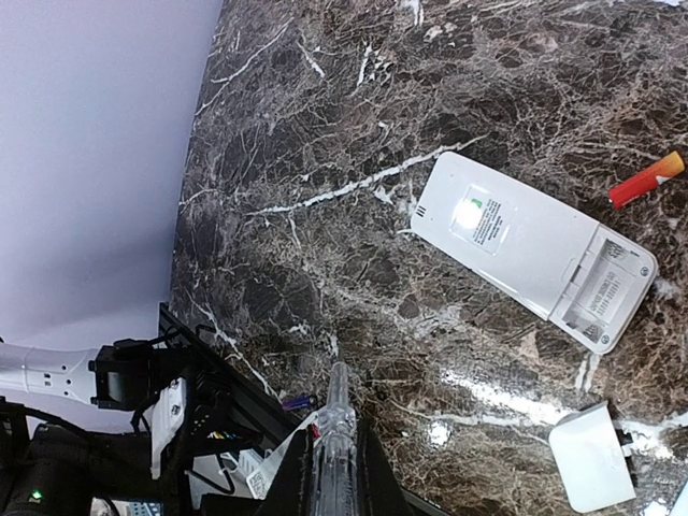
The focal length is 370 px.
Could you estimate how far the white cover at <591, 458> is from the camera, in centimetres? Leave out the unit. 13.2
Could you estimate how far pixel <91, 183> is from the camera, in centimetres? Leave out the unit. 53.3
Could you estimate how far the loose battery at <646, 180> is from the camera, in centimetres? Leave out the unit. 12.6
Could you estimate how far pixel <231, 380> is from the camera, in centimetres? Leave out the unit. 41.7
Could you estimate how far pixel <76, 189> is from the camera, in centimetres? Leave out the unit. 51.6
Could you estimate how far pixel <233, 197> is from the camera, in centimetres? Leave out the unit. 43.5
